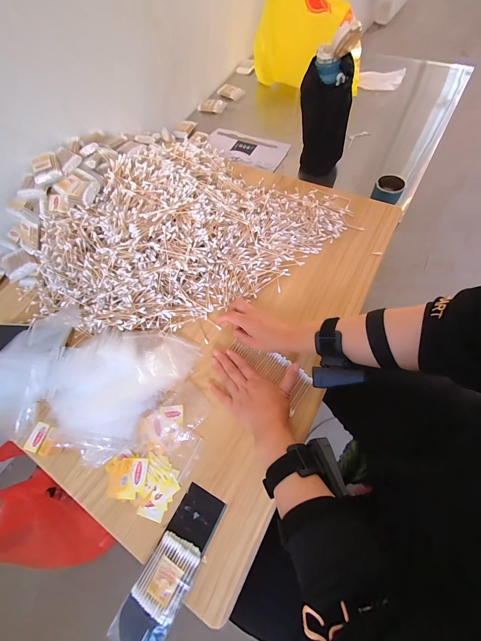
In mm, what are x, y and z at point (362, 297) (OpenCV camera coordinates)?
(241, -46, 489)

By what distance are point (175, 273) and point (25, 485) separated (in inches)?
23.00

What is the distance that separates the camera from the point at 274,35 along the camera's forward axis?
32.51 inches

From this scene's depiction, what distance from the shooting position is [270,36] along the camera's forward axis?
830 mm

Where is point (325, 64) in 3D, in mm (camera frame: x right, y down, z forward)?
(180, -542, 522)

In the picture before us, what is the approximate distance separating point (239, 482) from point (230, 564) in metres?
0.090

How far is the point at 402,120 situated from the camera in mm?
934

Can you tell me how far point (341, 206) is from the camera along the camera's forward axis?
57.6 centimetres

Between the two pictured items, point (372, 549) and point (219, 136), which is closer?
point (372, 549)

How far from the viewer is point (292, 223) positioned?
21.35 inches

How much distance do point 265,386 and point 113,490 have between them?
0.892 feet

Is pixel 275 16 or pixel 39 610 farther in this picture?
pixel 39 610

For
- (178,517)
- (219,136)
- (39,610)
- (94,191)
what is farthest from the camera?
(39,610)

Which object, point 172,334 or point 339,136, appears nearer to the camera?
point 172,334

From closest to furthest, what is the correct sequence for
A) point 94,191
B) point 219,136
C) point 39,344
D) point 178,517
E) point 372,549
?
point 372,549 < point 178,517 < point 39,344 < point 94,191 < point 219,136

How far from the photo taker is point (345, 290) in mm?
495

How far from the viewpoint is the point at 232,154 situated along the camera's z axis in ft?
2.572

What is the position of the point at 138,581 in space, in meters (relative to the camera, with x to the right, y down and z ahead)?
(-0.132, 0.337, 0.318)

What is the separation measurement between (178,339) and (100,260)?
218 millimetres

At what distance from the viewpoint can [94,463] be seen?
15.08 inches

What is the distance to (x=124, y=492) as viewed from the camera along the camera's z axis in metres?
0.359

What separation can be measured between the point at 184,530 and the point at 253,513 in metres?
0.098

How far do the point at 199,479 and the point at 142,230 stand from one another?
1.369 feet
